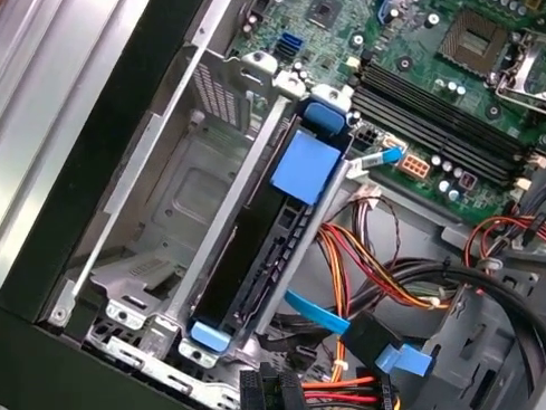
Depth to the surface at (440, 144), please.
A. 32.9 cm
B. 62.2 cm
A.

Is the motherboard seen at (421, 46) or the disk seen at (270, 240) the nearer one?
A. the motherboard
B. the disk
B.

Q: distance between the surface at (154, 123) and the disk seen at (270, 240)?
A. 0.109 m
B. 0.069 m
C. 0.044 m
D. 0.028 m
B.

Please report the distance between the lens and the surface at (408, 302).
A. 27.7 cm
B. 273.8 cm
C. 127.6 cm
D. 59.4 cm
A.

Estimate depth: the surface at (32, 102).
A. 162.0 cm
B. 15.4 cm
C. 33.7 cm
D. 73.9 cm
C.

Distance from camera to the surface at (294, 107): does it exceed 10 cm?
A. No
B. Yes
B.

